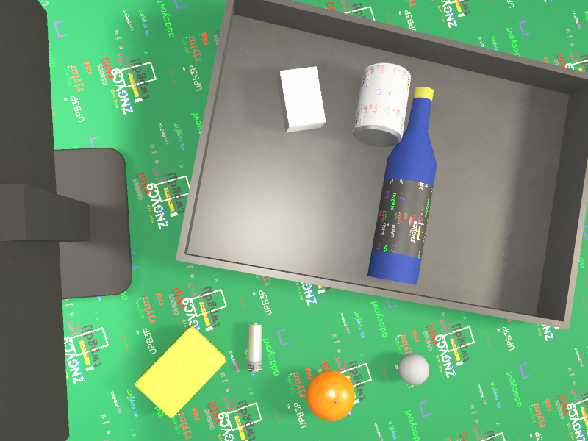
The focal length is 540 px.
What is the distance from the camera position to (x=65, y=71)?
2.632 feet

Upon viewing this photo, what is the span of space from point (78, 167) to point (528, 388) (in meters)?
0.80

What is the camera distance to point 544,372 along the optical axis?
0.89 m

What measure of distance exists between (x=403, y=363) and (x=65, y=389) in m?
0.48

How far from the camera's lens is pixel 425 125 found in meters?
0.82

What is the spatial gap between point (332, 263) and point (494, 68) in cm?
40.9

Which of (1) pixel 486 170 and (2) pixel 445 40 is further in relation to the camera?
(1) pixel 486 170

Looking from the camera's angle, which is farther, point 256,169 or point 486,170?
point 486,170

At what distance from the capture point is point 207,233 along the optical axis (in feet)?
2.69

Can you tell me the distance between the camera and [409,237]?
2.573ft

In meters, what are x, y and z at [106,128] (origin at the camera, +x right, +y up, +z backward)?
(-0.283, 0.138, -0.807)

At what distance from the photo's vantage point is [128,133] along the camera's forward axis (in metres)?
0.81

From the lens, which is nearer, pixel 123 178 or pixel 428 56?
pixel 123 178

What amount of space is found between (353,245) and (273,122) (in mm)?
231

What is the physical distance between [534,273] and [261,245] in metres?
0.46

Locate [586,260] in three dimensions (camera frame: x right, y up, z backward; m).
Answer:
(0.498, -0.068, -0.909)

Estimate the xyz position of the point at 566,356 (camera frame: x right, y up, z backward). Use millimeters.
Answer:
(456, -228, -896)

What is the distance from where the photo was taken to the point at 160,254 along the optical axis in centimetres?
81.0

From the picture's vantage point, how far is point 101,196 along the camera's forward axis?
792mm

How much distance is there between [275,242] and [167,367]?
9.50 inches

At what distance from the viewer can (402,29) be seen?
801 mm
